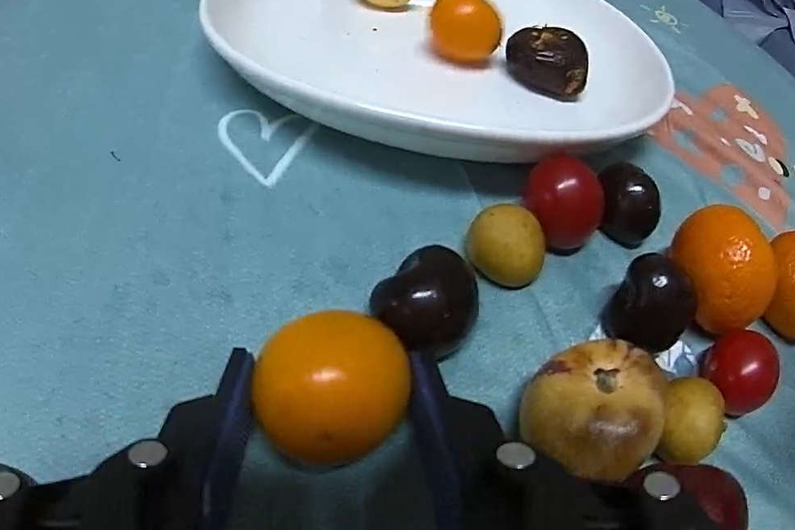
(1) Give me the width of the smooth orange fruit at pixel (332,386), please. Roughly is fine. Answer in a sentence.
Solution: My estimate is 4cm.
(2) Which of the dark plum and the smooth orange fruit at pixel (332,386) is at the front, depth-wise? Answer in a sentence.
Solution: Pretty sure it's the smooth orange fruit.
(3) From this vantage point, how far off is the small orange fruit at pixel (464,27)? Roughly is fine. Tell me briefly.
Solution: Depth: 22cm.
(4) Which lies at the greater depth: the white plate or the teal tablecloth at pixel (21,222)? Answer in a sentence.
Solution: The white plate is further.
